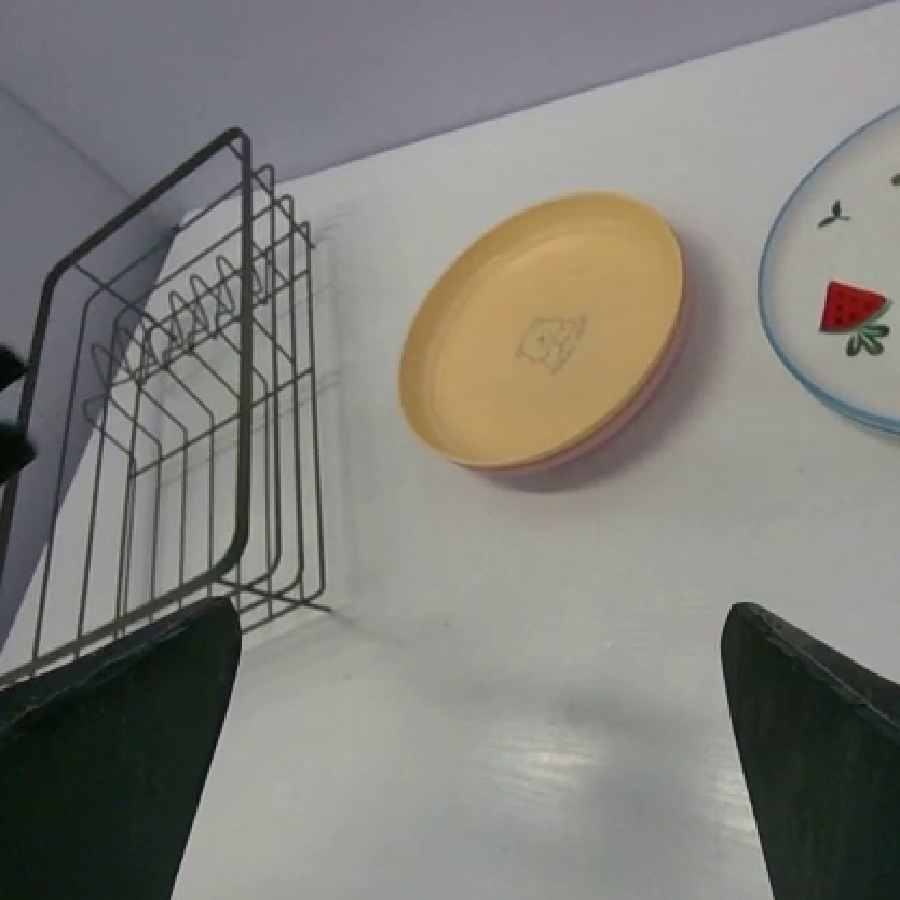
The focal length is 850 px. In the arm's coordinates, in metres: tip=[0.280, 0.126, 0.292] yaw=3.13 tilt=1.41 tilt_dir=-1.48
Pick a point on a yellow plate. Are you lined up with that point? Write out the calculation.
Yellow plate: pixel (536, 339)
Where the gripper would land if lowered straight down: (851, 831)
Offset right in the image ≈ -0.137 m
Offset up in the image ≈ 0.309 m
Image right, in the arm's axes = (cos(yaw), sin(yaw)) = (cos(3.13), sin(3.13)) = (-1.000, 0.012)
Image up, in the arm's axes = (-sin(yaw), cos(yaw)) = (-0.012, -1.000)
Move = offset right * image right + offset up * image up = -0.137 * (-1.000, 0.012) + 0.309 * (-0.012, -1.000) = (0.133, -0.311) m
Goal = tip + move = (0.280, 0.126) + (0.133, -0.311) = (0.413, -0.185) m
Distance to move = sqrt(0.133^2 + (-0.311)^2) = 0.338 m
Lined up (within 0.02 m)? 0.338 >= 0.02, so no
